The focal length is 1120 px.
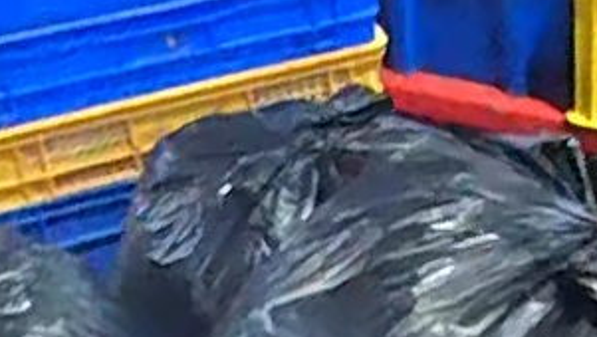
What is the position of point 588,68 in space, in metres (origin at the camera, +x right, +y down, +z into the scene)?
(0.468, -0.162, 1.777)

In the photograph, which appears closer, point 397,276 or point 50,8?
point 397,276

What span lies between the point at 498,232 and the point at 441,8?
1061mm

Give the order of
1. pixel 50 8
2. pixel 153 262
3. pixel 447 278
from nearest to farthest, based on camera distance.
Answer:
1. pixel 447 278
2. pixel 153 262
3. pixel 50 8

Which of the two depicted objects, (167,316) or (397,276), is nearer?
(397,276)

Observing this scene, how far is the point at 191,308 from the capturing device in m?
1.279

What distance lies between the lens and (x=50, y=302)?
1140 millimetres

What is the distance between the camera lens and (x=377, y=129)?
131.8cm

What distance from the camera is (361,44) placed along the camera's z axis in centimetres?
169.9

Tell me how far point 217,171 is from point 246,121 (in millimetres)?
112

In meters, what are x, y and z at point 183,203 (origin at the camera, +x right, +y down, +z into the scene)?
(-0.130, 0.039, 1.284)

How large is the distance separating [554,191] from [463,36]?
94.8cm

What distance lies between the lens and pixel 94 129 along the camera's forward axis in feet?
5.223

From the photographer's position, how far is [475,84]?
6.403 feet

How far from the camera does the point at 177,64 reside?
165.6cm

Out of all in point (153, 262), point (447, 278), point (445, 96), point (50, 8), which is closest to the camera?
point (447, 278)

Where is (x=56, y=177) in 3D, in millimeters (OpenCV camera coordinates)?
(-343, 12, 1616)

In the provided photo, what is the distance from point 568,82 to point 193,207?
80.2 centimetres

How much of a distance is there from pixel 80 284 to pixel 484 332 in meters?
0.490

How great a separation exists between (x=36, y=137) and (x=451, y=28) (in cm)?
74.7

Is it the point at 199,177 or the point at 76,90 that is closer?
the point at 199,177

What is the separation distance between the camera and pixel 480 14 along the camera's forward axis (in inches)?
74.12

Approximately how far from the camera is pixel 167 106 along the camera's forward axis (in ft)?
5.277
